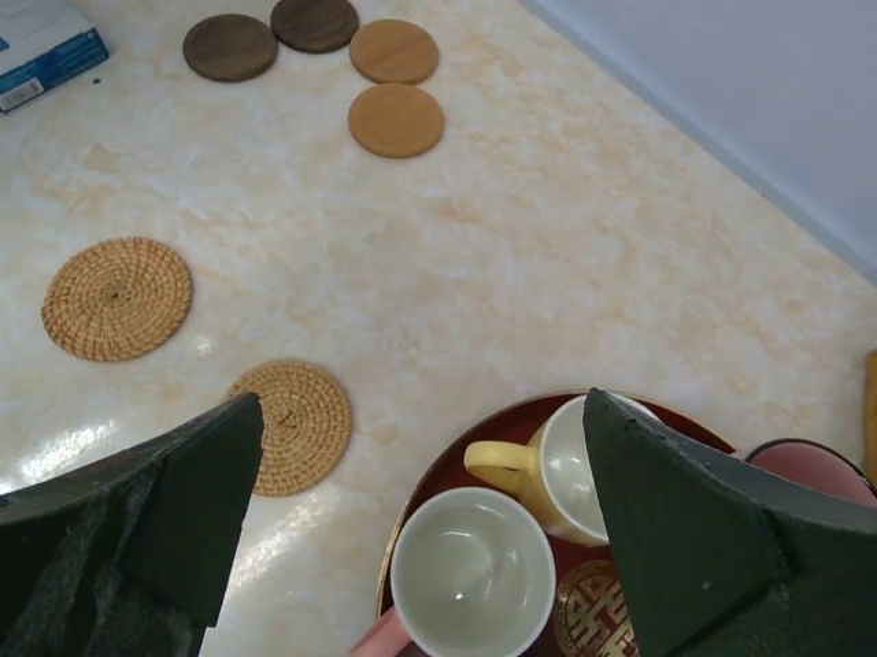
Question: Suppose a grasp at the current spot misses the pink cup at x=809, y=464. Seen from the camera, which side of the empty grasp is the pink cup on, left or right?
Answer: Right.

Question: To help someone find the pale yellow handled mug, should I tell them to look right of the pink cup in the image?
Answer: No.

